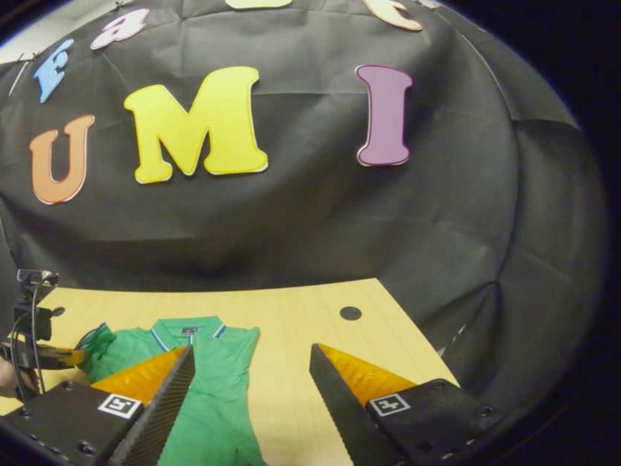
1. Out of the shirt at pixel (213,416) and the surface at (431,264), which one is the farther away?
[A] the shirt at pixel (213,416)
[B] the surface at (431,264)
[B]
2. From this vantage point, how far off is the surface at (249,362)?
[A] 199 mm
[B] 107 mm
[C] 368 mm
[C]
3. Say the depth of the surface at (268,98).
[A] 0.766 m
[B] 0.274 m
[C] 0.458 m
[C]
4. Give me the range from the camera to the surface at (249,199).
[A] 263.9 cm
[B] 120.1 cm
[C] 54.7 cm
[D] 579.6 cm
[C]
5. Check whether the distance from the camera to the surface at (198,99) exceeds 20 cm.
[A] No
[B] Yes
[B]
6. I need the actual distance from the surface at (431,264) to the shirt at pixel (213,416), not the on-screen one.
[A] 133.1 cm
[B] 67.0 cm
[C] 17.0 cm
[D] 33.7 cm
[B]
